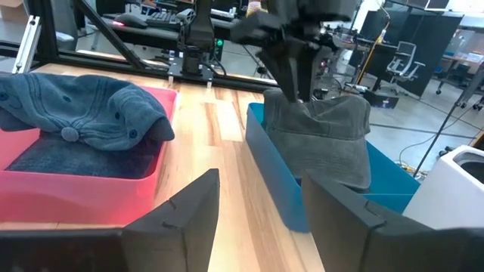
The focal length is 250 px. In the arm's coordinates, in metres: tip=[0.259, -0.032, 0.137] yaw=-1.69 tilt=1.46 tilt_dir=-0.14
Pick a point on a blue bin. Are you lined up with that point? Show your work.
Blue bin: at (273, 188)
Spot straight below the gripper: below the picture
Offset right in the picture: about 0.062 m
Offset up in the picture: about 0.175 m
Picture right, in the arm's axes = (cos(yaw), sin(yaw)) = (cos(-1.69), sin(-1.69)) = (-0.119, -0.993)
Picture up, in the arm's axes = (-sin(yaw), cos(yaw)) = (0.993, -0.119)
Move = offset right * picture right + offset up * picture up = 0.062 * (-0.119, -0.993) + 0.175 * (0.993, -0.119) = (0.166, -0.082) m
New position = tip + move = (0.259, -0.032) + (0.166, -0.082) = (0.425, -0.114) m
Distance to move = sqrt(0.166^2 + (-0.082)^2) = 0.185 m
Lined up (within 0.02 m)? 0.185 >= 0.02, so no
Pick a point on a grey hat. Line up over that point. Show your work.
Grey hat: at (325, 140)
Spot straight below the gripper: below the picture
Offset right in the picture: about 0.125 m
Offset up in the picture: about 0.217 m
Picture right, in the arm's axes = (cos(yaw), sin(yaw)) = (cos(-1.69), sin(-1.69)) = (-0.119, -0.993)
Picture up, in the arm's axes = (-sin(yaw), cos(yaw)) = (0.993, -0.119)
Move = offset right * picture right + offset up * picture up = 0.125 * (-0.119, -0.993) + 0.217 * (0.993, -0.119) = (0.201, -0.150) m
New position = tip + move = (0.259, -0.032) + (0.201, -0.150) = (0.460, -0.182) m
Distance to move = sqrt(0.201^2 + (-0.150)^2) = 0.251 m
Lined up before moving (within 0.02 m)? 0.251 >= 0.02, so no
